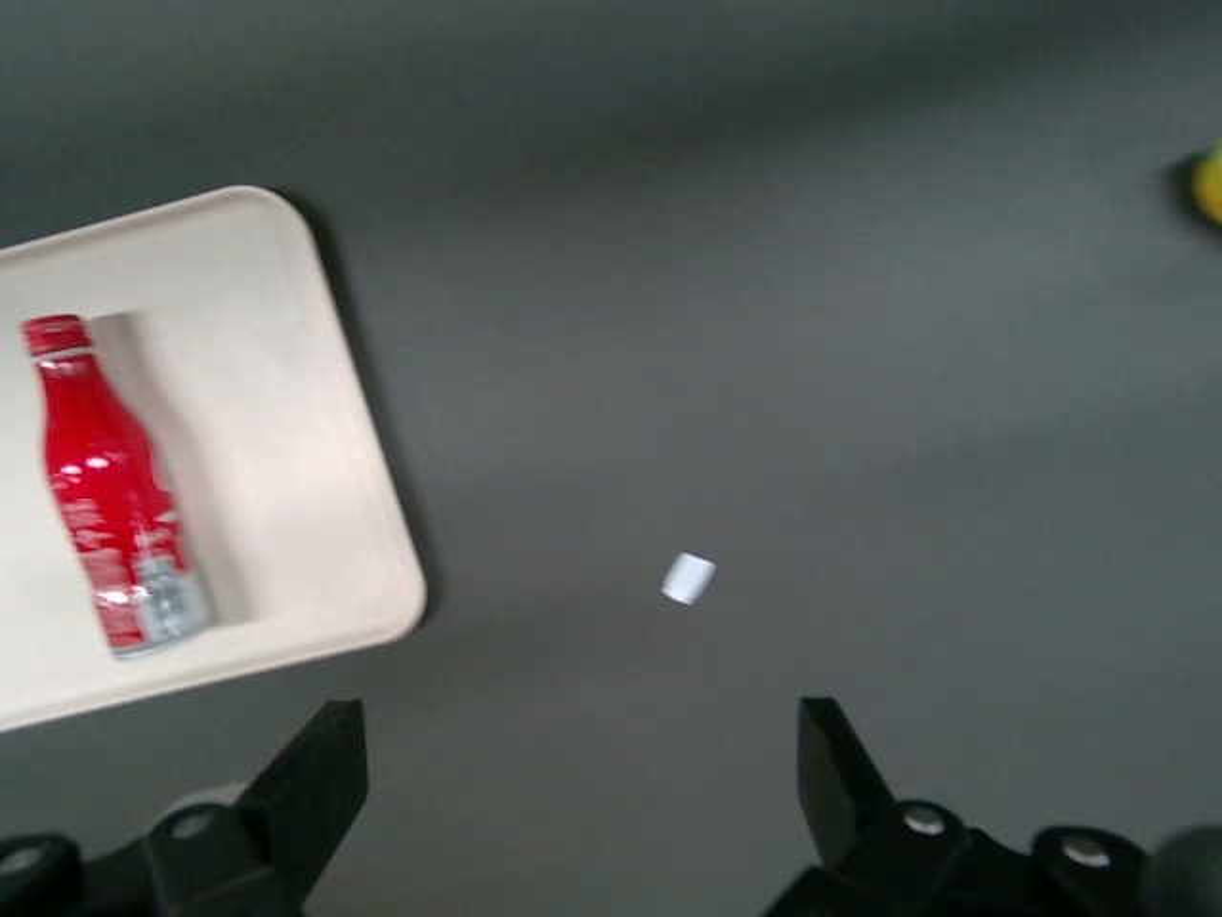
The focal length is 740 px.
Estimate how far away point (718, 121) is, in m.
0.39
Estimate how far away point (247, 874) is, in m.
0.08
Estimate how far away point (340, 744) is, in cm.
12.9
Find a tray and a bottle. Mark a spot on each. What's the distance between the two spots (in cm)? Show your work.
Tray: at (205, 297), depth ≈ 40.9 cm
Bottle: at (107, 486), depth ≈ 38.7 cm
Offset in the image plane ≈ 11.3 cm
Depth offset = 40.9 - 38.7 = 2.2 cm
Distance = √(offset in the image plane² + depth offset²) = √(11.3² + 2.2²) = 11.5 cm
